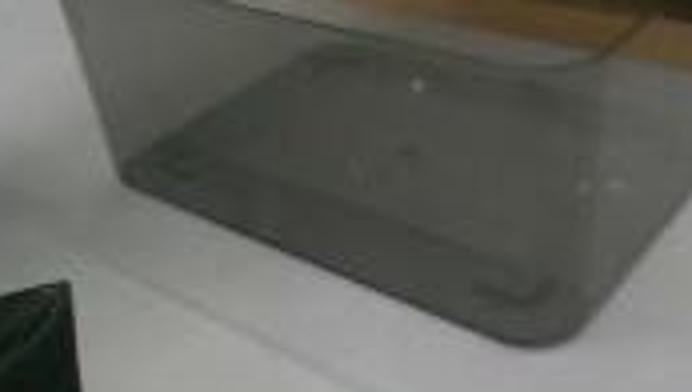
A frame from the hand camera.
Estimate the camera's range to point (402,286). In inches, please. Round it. ~12 in
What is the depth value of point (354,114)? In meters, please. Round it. ~0.27 m
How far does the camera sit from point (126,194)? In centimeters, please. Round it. ~38 cm
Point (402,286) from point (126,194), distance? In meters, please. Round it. ~0.15 m
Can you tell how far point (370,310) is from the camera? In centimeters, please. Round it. ~30 cm
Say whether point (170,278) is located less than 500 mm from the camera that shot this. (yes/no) Yes
